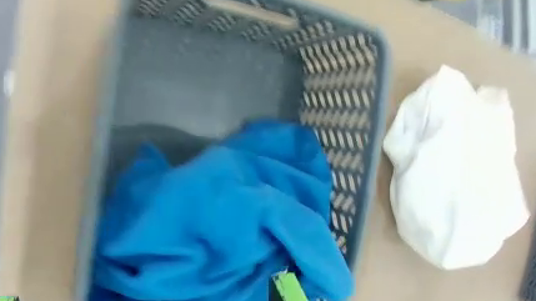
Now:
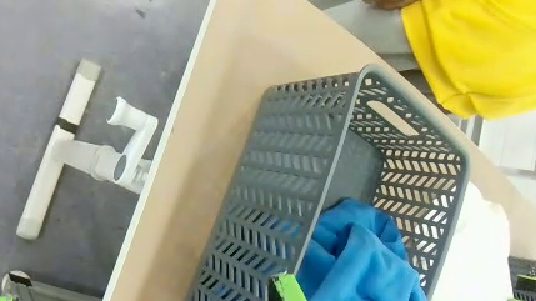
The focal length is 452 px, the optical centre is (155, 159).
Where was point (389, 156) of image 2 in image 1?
[302, 59]
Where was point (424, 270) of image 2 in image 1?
[351, 191]
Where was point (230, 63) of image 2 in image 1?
[60, 8]
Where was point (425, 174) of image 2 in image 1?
[344, 69]
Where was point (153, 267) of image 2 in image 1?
[27, 229]
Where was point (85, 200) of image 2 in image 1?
hidden
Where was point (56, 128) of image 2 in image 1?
hidden
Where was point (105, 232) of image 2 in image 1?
hidden
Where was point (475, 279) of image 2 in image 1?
[467, 189]
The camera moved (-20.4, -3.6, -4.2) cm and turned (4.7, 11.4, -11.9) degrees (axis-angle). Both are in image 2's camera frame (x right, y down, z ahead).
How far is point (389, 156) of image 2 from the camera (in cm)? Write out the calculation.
Same point in image 1: (302, 59)
Lens distortion: too large to triangulate
Depth by eye ≈ 49.5 cm
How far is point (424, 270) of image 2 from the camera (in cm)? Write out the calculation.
Same point in image 1: (351, 191)
Lens distortion: too large to triangulate
Depth by eye ≈ 40.9 cm
